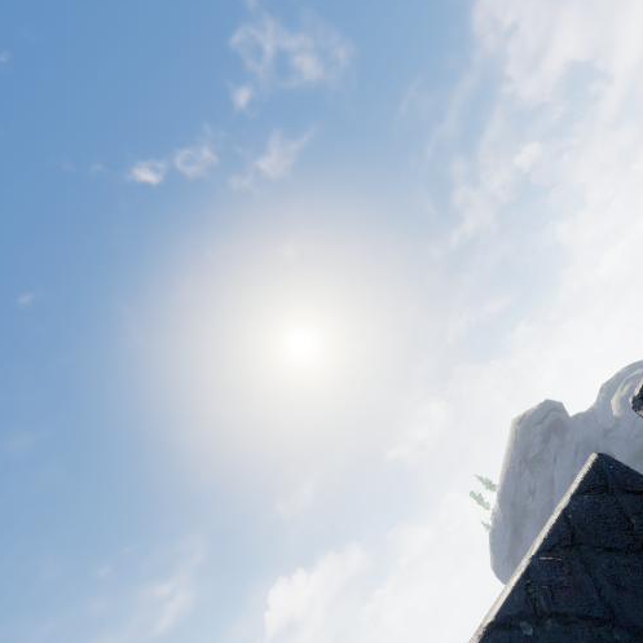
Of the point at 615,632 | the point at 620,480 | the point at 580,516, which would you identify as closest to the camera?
the point at 615,632

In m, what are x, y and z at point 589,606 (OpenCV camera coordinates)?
(0.96, 1.02, 1.40)

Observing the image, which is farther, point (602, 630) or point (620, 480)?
point (620, 480)

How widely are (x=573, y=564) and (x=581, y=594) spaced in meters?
0.10

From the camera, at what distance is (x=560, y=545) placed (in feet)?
5.18

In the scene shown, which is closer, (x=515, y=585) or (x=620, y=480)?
(x=515, y=585)

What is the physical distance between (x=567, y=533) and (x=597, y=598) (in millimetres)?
236

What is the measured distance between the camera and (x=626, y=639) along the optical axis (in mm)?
1319

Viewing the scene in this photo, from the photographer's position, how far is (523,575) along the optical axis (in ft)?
4.95

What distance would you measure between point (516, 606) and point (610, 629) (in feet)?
1.01

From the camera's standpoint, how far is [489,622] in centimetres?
140

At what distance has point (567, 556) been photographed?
1542 mm

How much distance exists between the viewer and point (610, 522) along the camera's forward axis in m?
1.65

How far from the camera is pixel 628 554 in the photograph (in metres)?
1.54

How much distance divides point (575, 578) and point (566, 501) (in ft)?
1.15

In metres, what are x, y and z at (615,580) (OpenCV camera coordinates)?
(1.11, 0.97, 1.47)

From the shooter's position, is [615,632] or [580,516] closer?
[615,632]

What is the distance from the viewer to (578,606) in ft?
4.61

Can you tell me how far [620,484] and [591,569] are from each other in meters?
0.48

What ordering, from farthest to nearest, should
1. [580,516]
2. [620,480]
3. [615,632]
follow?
1. [620,480]
2. [580,516]
3. [615,632]

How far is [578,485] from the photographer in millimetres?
1803

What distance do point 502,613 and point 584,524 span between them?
0.55 meters

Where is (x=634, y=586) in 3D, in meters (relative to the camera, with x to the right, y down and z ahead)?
(1.17, 0.99, 1.45)
